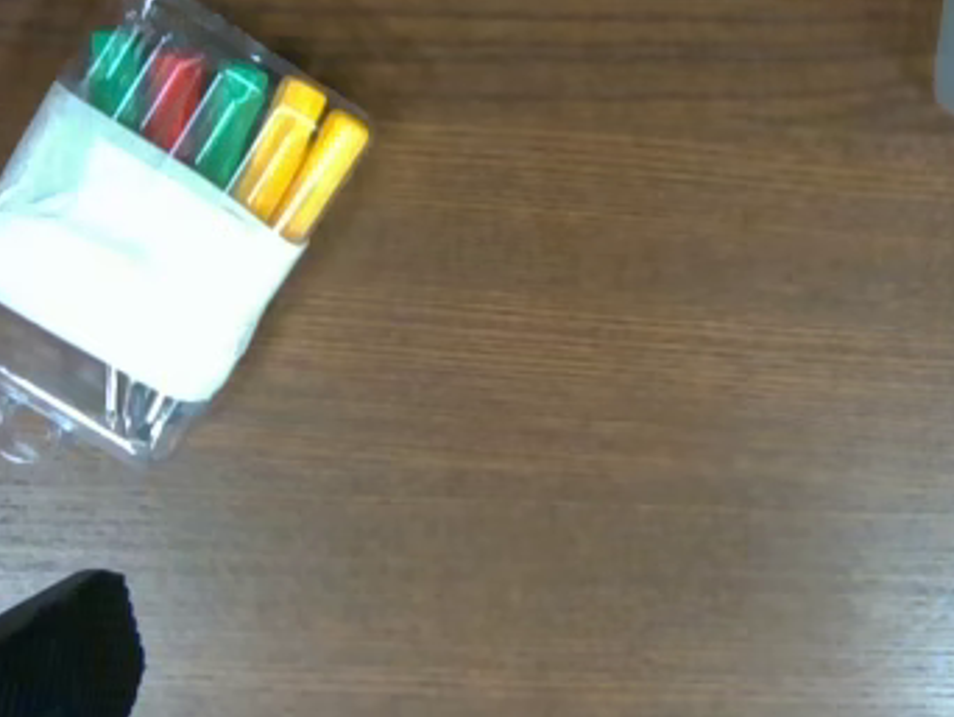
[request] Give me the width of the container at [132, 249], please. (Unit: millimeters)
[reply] 69 mm
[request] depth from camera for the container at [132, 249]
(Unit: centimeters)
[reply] 22 cm
